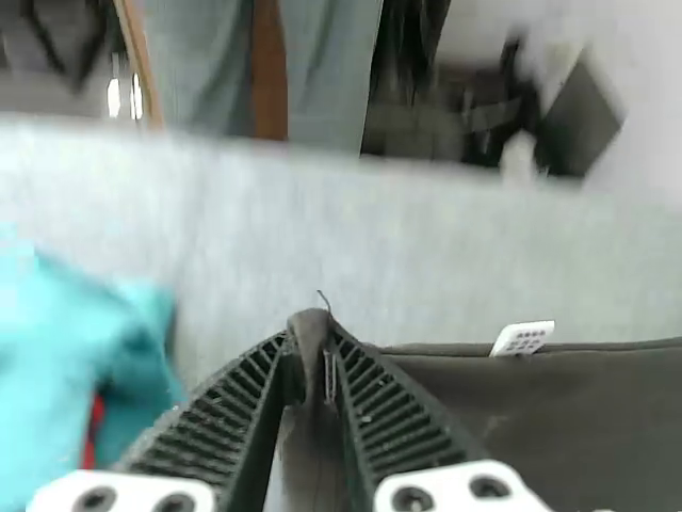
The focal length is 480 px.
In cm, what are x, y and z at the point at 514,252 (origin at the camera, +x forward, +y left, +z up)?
(40.8, -15.5, -0.1)

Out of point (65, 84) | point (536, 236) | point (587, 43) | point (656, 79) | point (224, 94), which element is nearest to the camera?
point (536, 236)

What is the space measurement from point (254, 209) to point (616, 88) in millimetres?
1048

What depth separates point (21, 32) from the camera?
143.2 centimetres

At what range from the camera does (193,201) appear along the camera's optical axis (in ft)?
1.321

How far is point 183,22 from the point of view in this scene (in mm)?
713

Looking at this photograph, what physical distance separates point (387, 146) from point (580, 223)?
1.090 meters

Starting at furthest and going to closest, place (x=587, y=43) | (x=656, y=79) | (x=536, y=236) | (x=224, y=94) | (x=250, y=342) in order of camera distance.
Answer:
(x=587, y=43) → (x=656, y=79) → (x=224, y=94) → (x=536, y=236) → (x=250, y=342)

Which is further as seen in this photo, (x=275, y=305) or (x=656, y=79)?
(x=656, y=79)

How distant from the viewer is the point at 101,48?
1606mm

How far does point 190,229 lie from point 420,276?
187 millimetres

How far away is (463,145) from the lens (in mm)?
1506

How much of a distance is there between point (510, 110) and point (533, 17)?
0.896ft

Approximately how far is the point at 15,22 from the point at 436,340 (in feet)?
5.322

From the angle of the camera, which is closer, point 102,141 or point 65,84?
point 102,141

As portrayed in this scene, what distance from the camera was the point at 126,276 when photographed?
35.6 cm

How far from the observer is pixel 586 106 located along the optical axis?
120.4cm

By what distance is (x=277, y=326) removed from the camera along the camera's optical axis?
346 mm

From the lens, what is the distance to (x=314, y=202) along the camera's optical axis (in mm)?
417

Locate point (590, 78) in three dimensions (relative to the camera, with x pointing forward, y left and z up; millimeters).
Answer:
(1192, -640, 422)

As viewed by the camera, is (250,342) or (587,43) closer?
(250,342)

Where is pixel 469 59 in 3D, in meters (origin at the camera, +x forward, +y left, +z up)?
(1.652, -0.475, 0.650)

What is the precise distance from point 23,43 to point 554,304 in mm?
1673
